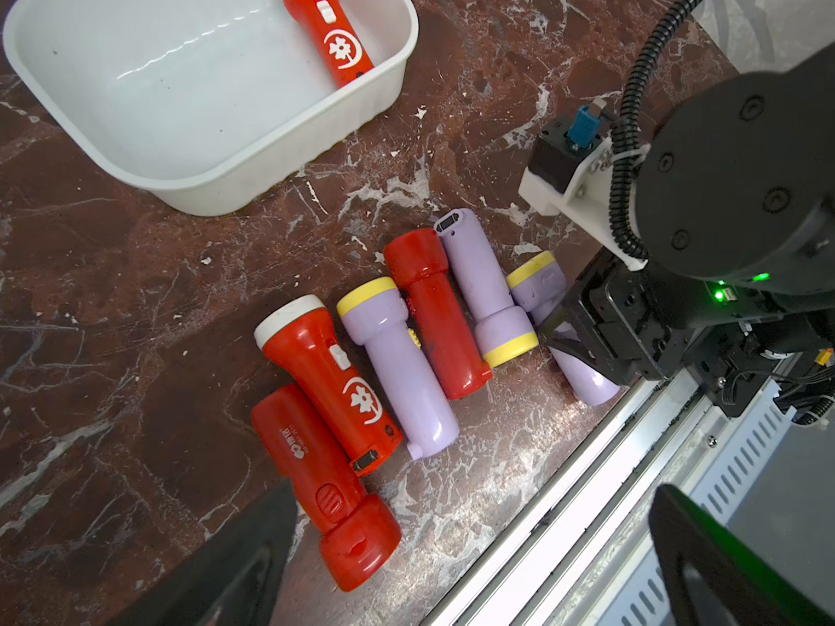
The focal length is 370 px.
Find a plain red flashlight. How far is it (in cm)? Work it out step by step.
Location: (438, 310)
Endpoints: (406, 234), (471, 393)
Span in pixels = sqrt((471 - 406)^2 + (393 - 234)^2) = 172 px
Actual span ≈ 12.0 cm
Depth = focal length * actual span / span in pixels = 370 * 12.0 / 172 = 25.8 cm
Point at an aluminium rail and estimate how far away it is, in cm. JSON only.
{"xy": [573, 480], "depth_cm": 30.2}
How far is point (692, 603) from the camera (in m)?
0.079
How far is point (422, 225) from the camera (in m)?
0.325
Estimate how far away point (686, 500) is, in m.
0.083
